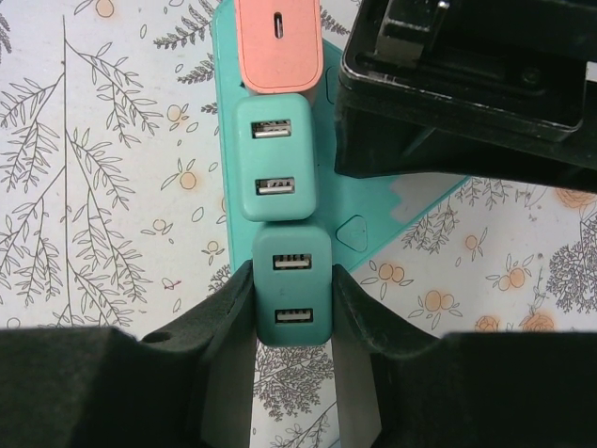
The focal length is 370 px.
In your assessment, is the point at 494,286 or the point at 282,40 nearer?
the point at 282,40

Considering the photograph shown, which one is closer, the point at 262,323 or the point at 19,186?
the point at 262,323

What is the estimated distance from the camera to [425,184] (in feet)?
0.543

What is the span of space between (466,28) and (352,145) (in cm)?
6.2

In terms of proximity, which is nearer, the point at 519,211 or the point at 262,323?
the point at 262,323

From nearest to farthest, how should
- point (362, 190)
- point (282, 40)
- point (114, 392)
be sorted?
point (114, 392)
point (282, 40)
point (362, 190)

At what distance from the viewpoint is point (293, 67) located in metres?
0.117

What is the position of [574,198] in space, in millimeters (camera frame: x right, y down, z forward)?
(182, -17, 241)

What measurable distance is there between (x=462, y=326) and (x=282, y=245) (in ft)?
0.534

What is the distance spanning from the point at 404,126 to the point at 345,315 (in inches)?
2.43

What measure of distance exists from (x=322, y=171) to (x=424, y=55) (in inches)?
3.31

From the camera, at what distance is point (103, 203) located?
0.180 m

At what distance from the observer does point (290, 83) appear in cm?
11.7

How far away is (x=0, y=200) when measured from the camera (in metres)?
0.171

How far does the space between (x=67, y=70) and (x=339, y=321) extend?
17.5 centimetres

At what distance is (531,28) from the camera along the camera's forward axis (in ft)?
0.226

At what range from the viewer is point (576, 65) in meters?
0.078

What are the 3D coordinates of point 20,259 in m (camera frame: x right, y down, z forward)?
(-0.132, 0.017, 0.174)

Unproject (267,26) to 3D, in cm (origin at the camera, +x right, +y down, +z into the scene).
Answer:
(-1.0, -6.2, 11.6)

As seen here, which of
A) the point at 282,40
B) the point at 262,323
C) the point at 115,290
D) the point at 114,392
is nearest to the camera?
the point at 114,392

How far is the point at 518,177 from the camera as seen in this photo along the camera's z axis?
4.35 inches

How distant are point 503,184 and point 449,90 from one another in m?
0.177

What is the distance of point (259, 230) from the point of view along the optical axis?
0.409 ft
